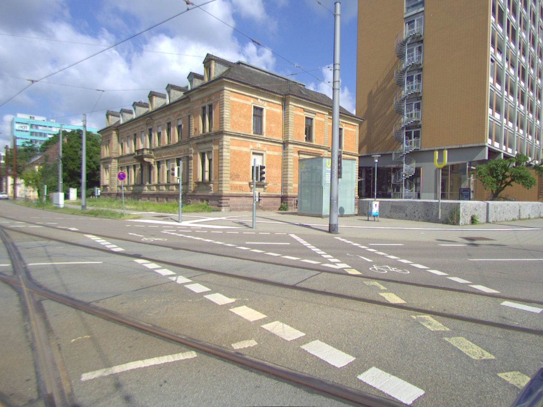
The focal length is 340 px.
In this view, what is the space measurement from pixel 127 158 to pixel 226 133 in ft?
83.7

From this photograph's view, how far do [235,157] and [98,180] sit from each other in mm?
45307

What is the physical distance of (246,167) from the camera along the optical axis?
30.1 meters

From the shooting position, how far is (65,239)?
1079 centimetres

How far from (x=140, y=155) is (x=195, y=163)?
12433mm

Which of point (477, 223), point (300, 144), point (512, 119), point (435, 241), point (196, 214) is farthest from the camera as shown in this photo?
point (512, 119)

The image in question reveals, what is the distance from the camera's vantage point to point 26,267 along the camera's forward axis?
21.8ft

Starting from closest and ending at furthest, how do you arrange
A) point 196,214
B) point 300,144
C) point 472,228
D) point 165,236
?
point 165,236 → point 472,228 → point 196,214 → point 300,144

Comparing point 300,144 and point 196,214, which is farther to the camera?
point 300,144

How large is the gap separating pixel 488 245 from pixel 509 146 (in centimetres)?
4225

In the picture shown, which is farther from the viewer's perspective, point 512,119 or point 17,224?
point 512,119

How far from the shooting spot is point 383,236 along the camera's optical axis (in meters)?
14.4

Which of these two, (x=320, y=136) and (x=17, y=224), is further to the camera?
(x=320, y=136)

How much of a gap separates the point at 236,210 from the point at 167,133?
50.9ft

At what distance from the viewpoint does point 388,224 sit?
729 inches

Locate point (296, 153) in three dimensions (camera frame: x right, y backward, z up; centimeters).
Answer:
(249, -3317, 475)

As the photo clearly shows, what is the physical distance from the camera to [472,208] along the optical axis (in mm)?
20310

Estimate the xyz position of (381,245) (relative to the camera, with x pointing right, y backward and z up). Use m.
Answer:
(3.72, -11.24, -1.37)

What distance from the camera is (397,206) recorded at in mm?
23473

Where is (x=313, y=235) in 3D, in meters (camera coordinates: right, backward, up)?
(1.77, -14.36, -1.31)

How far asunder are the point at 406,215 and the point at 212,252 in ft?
58.2

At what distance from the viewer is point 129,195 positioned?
47.2 metres

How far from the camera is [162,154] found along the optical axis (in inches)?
1546
